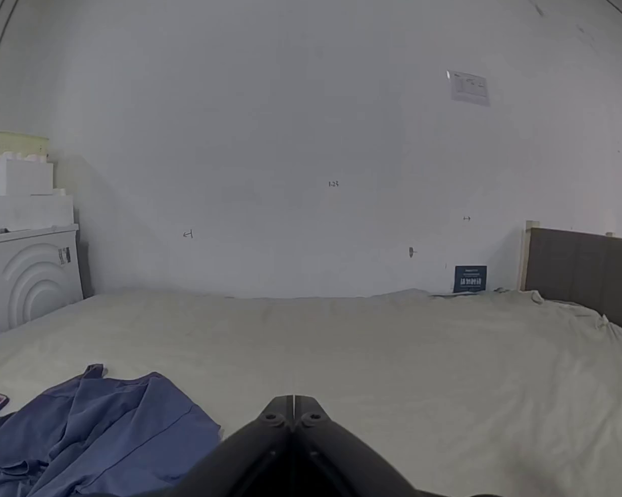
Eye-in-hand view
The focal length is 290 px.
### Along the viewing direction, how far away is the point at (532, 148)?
112.7 centimeters

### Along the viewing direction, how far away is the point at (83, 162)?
116.6 centimeters

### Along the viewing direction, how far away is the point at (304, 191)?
117.4 centimeters

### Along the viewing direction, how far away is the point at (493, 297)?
101.2 centimeters

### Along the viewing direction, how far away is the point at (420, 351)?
61.6 centimeters

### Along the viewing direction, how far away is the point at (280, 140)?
115.4 centimeters

